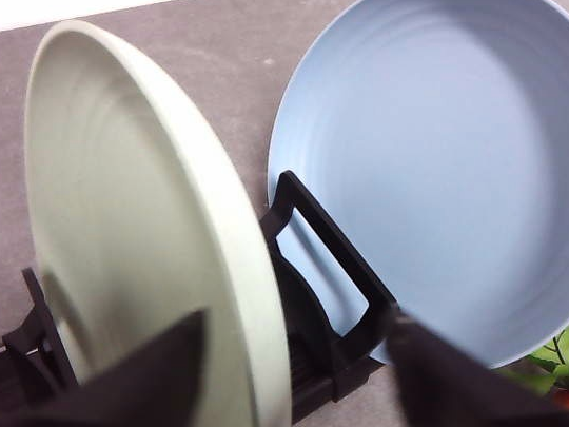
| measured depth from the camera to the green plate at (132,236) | 18.2 cm |
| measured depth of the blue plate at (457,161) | 24.7 cm |
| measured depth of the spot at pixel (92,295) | 22.5 cm |
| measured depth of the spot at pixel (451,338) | 24.4 cm |
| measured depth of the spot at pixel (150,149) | 15.7 cm |
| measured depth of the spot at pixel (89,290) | 22.6 cm |
